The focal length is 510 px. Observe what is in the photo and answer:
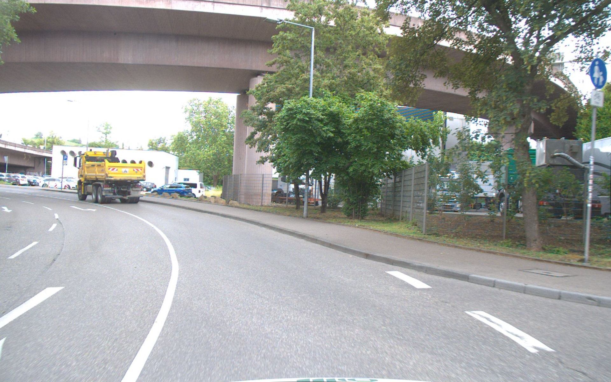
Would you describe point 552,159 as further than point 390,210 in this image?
No

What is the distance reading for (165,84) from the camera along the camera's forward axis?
39717 millimetres

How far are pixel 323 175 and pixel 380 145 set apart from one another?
2.78 metres

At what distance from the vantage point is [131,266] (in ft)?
32.4

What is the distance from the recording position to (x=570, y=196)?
17813 millimetres

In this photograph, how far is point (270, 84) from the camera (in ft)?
85.7

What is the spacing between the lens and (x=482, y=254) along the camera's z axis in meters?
11.5

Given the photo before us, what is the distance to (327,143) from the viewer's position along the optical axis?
22.1 metres

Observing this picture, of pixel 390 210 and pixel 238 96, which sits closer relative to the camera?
pixel 390 210

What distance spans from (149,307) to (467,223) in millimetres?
12798

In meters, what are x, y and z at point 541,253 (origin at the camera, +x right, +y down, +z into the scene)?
(5.14, 1.39, 11.43)

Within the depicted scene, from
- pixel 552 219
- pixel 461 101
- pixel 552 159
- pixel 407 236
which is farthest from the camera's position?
pixel 461 101

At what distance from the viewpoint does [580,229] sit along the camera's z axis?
16881 millimetres

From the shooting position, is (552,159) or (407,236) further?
(552,159)

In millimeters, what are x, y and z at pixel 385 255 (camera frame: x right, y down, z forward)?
(1565, 1336, 10719)

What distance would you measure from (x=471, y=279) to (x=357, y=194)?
1474 cm

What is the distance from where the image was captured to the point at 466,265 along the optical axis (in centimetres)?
947

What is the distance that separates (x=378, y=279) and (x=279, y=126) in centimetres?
1514

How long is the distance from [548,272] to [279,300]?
16.0 ft

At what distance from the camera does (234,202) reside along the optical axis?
34510mm

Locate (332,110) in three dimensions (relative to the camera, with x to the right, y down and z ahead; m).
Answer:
(0.88, -2.96, 20.67)

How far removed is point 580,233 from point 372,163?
7.74m

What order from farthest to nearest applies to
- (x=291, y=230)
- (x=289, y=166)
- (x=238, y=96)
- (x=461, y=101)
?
(x=461, y=101), (x=238, y=96), (x=289, y=166), (x=291, y=230)
